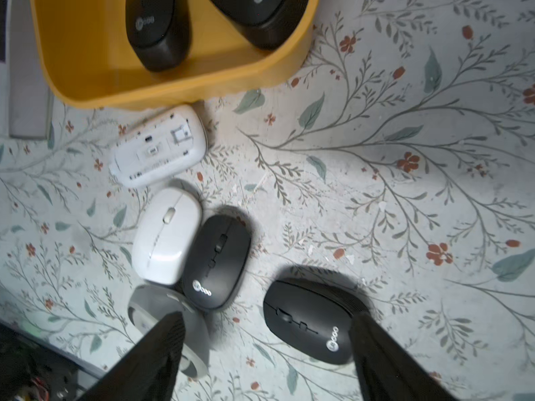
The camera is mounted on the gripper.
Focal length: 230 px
**Question:** Which one's closer to my fingers, the white mouse at column 169, row 226 or the black mouse at column 309, row 311?
a: the black mouse b: the white mouse
**Answer:** a

